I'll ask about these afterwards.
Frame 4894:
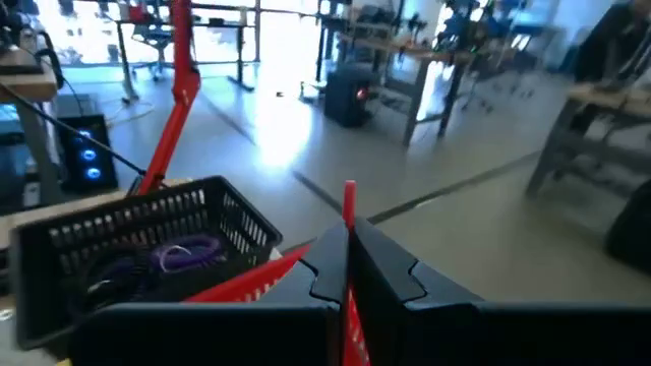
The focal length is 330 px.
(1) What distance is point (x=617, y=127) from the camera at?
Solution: roughly 2.38m
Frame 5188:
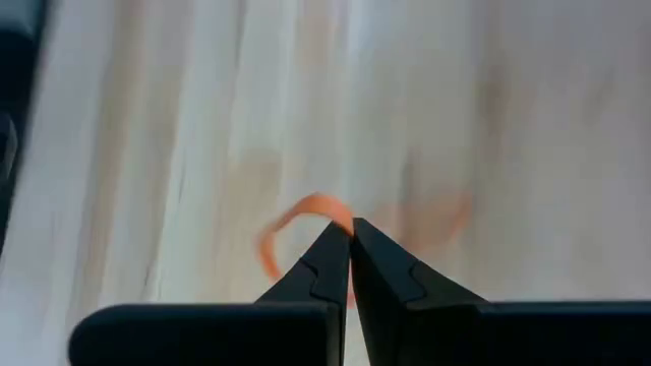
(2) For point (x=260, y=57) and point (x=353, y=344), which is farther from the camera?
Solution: point (x=260, y=57)
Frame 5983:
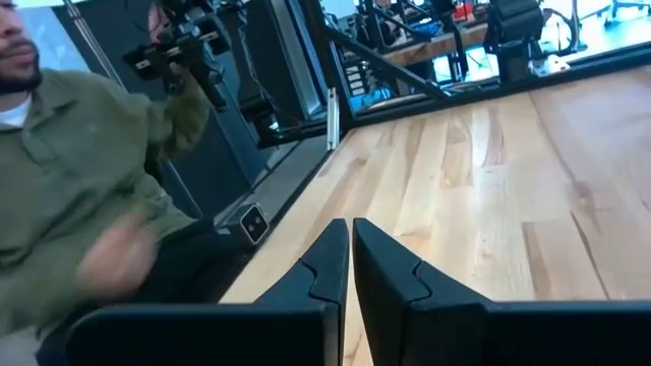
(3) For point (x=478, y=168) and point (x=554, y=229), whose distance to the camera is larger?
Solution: point (x=478, y=168)
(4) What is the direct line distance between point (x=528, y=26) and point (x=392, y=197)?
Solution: roughly 0.42m
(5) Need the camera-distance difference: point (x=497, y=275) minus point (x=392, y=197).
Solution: roughly -0.17m
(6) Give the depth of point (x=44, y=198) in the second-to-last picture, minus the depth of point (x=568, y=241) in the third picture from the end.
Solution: -1.89m
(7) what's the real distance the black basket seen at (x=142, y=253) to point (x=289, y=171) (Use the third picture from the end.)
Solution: roughly 2.30m
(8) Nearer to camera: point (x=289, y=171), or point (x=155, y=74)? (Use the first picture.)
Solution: point (x=289, y=171)
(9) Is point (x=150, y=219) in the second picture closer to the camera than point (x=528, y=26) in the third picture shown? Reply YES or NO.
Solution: YES
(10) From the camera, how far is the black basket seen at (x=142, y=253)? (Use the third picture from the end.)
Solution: roughly 0.26m
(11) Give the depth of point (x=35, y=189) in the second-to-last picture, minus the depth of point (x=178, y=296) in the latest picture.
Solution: -0.19m
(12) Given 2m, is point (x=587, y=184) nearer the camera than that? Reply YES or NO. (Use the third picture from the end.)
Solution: NO
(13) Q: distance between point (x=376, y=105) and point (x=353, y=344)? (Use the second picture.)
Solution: roughly 0.16m
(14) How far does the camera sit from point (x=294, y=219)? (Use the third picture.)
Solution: roughly 0.50m
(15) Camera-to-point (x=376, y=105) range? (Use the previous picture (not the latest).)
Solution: roughly 0.23m
